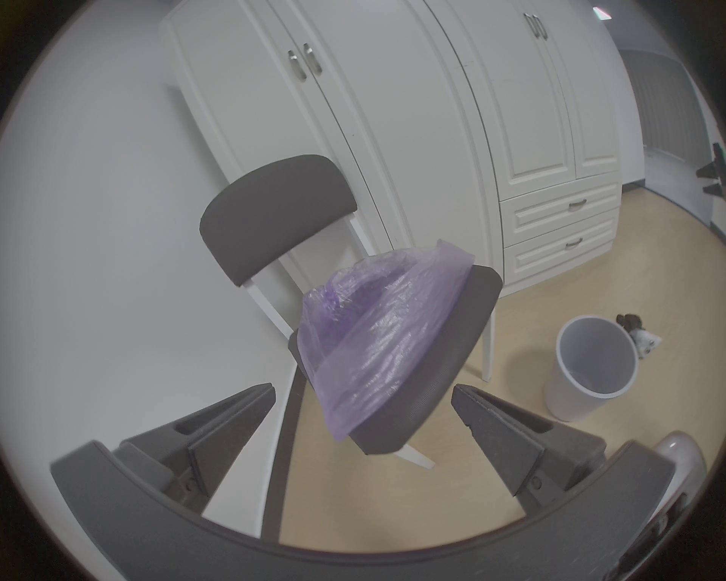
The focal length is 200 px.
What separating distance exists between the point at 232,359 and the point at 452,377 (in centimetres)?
68.0

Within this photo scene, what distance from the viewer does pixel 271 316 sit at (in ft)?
1.489

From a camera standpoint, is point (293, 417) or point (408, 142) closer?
point (408, 142)

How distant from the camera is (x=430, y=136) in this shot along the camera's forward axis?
44.7 cm

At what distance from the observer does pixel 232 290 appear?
68.1 cm

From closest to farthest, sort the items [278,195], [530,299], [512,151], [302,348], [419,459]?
[302,348], [419,459], [278,195], [512,151], [530,299]

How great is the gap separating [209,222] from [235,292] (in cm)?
43.0

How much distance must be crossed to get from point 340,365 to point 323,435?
638mm

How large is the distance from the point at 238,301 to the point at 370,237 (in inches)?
22.15

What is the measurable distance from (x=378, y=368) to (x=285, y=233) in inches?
14.20

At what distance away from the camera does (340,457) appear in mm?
554

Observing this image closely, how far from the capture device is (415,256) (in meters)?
0.389

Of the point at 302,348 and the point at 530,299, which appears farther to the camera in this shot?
the point at 530,299

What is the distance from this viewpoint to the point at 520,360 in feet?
1.773

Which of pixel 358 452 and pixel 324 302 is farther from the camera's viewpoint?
pixel 358 452

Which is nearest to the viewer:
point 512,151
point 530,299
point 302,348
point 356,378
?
point 356,378

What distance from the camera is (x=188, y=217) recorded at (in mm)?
545

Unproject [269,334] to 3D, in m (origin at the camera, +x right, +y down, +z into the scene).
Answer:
(-0.406, 0.186, 0.794)

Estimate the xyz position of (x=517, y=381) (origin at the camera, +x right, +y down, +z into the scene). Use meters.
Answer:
(0.503, 0.292, 0.498)

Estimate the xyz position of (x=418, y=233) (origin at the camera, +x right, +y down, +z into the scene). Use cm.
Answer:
(18.6, -19.3, 62.3)

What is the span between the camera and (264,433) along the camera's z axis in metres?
0.564

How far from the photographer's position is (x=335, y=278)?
1.457 feet

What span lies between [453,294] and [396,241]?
0.394m
